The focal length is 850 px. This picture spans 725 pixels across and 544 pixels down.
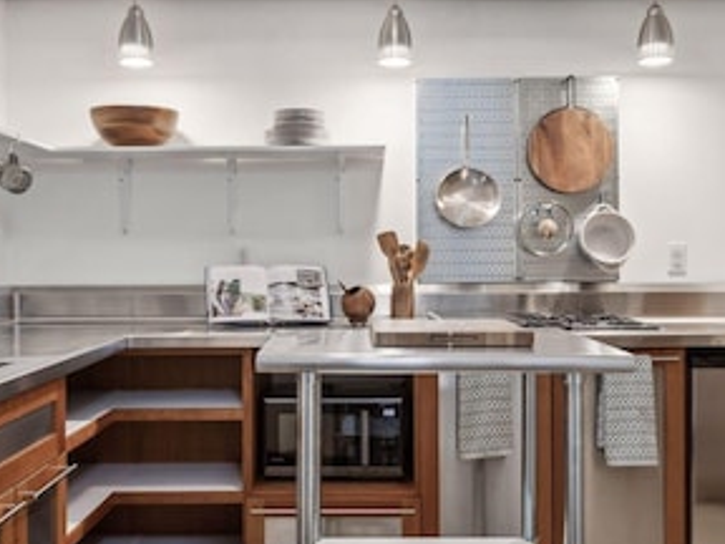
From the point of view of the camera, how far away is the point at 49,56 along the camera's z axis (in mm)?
3535

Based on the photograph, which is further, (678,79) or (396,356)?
(678,79)

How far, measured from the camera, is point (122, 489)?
282cm

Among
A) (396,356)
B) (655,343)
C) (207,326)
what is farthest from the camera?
(207,326)

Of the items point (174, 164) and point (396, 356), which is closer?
point (396, 356)

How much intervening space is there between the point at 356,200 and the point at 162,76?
960 millimetres

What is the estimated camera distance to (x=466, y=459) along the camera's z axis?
9.58ft

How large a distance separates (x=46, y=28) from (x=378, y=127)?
1.44m

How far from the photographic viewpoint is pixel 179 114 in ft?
11.7

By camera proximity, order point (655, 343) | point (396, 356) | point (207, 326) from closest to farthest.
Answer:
1. point (396, 356)
2. point (655, 343)
3. point (207, 326)

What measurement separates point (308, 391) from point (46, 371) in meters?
0.74

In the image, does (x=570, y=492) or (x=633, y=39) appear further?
(x=633, y=39)

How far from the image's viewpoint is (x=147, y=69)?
139 inches

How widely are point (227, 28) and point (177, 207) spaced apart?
0.77m

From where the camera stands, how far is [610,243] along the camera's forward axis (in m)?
3.57

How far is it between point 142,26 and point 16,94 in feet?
2.31

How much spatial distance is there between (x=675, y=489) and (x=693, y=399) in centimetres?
31

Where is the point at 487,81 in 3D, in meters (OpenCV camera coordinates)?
(0.51, -0.79, 3.54)

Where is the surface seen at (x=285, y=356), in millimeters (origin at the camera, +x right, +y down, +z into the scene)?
(-152, 166, 1676)

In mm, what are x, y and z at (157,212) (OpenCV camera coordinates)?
(-864, -248, 3569)

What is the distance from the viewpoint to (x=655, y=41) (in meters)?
3.26

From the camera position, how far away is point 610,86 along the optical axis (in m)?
3.58

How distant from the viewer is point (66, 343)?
2674 mm
